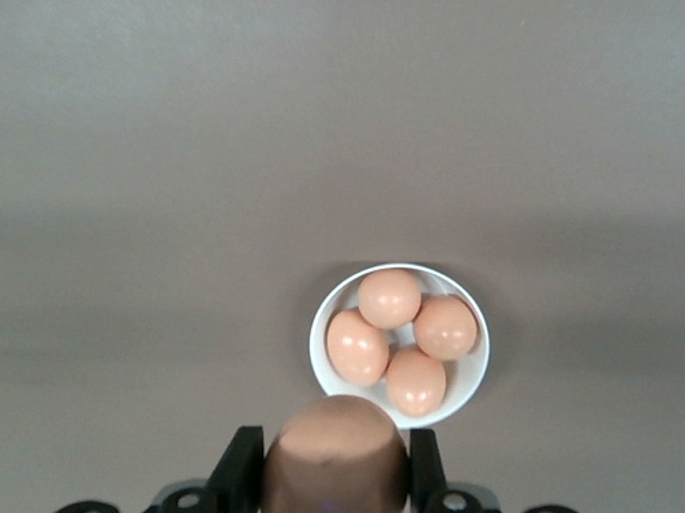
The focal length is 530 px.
width (the egg at (389, 294)) (cm) = 4
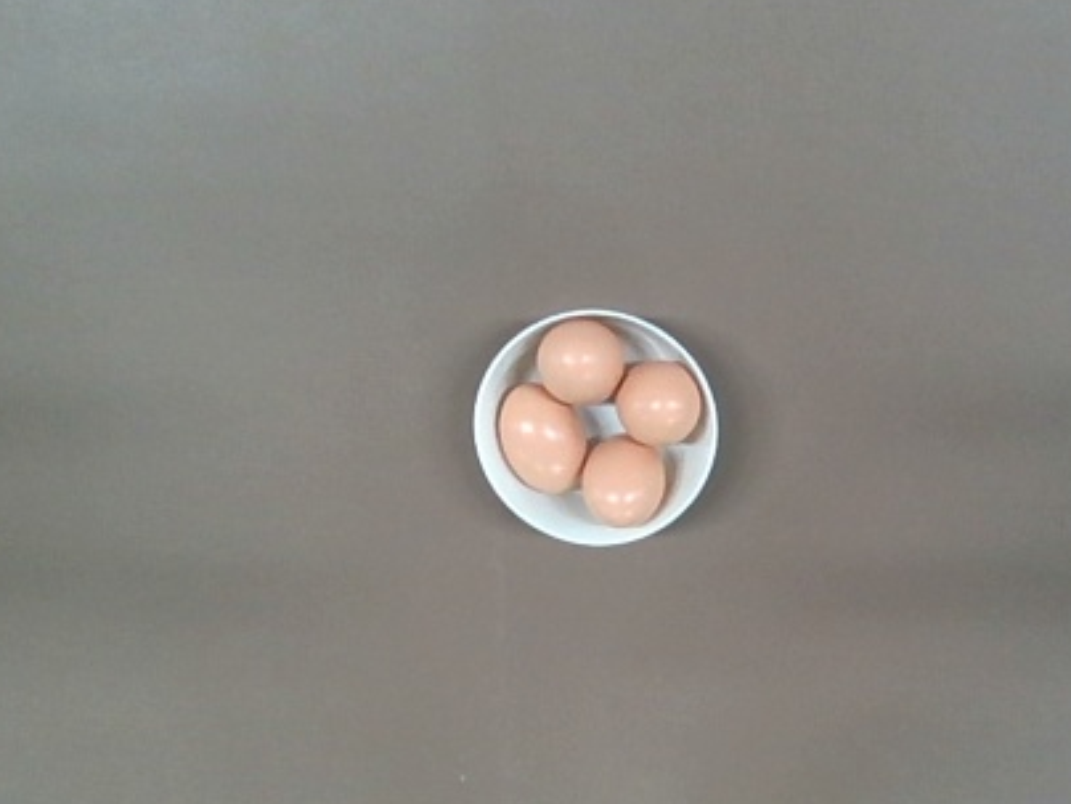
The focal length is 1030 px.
width (the bowl) (cm) = 12
